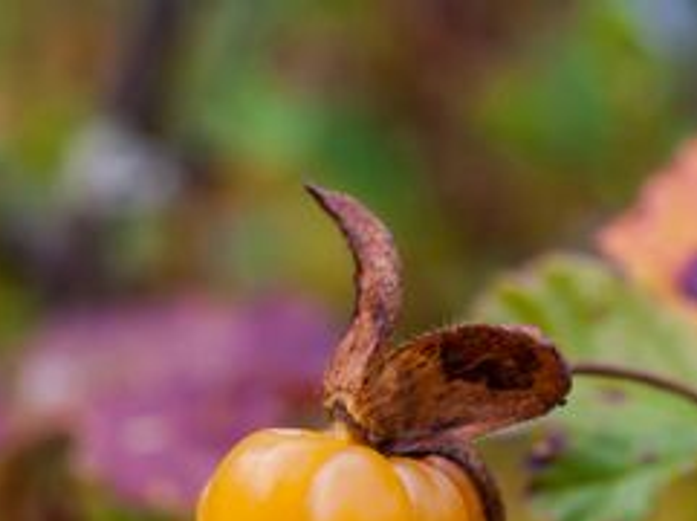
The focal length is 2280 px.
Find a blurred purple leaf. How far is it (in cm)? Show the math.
Location: (172, 386)
Endpoints: (21, 412), (328, 354)
Size in pixels = √((328 - 21)² + (412 - 354)²) = 312 px
Real size ≈ 2.4 cm
Depth = focal length · real size / size in pixels = 2280 · 2.4 / 312 = 17.5 cm
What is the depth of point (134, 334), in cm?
18.7
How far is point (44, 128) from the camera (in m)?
0.238
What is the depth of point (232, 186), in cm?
24.2
